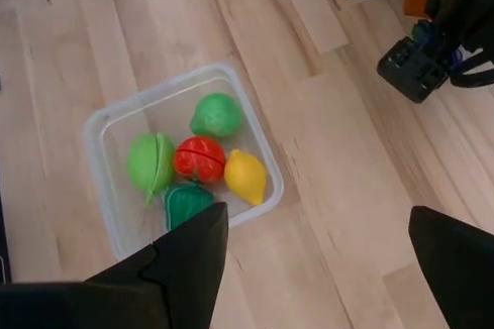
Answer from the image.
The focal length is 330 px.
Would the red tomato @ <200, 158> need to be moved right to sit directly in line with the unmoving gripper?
Yes.
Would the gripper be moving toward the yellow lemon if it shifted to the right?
No.
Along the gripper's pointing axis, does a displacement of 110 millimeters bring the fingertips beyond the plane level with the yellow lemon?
No.
